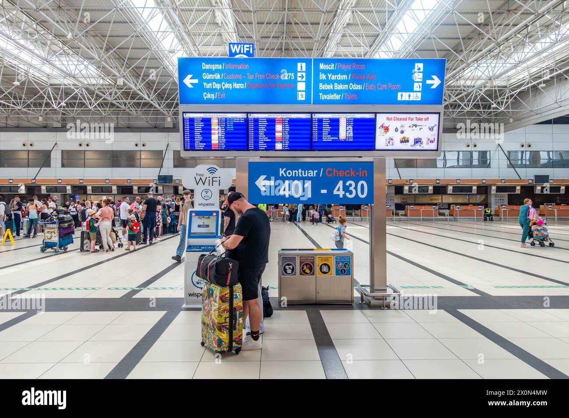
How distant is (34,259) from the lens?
8.67 m

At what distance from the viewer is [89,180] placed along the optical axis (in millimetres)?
25625

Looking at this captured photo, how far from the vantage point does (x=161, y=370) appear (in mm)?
2988

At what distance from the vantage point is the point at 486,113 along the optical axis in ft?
89.0

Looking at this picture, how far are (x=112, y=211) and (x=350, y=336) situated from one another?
27.5 ft

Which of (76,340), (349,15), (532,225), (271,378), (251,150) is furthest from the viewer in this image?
(349,15)

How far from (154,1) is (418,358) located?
45.0 ft

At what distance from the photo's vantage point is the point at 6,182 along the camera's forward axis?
81.3ft

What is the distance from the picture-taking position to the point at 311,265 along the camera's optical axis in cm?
497

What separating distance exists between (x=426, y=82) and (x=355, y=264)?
4568 mm

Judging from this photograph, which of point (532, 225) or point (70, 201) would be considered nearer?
point (532, 225)

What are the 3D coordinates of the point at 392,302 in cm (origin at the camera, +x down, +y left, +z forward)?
(137, -158, 481)

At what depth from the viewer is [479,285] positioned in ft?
20.0

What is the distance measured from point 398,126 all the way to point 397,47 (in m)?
12.9

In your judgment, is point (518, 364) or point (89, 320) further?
point (89, 320)

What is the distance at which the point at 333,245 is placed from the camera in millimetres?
11688

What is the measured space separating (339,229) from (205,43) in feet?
41.9

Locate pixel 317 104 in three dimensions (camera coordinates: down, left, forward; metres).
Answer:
(-1.57, -0.50, 4.93)

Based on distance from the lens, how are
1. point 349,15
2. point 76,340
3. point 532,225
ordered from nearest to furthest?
point 76,340
point 532,225
point 349,15

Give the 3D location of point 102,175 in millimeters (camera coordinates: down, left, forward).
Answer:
(-2722, 14594, 26391)

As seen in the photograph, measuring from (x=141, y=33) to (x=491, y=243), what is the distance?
15.9m

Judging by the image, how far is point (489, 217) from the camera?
82.0 ft

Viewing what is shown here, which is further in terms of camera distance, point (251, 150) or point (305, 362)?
point (251, 150)
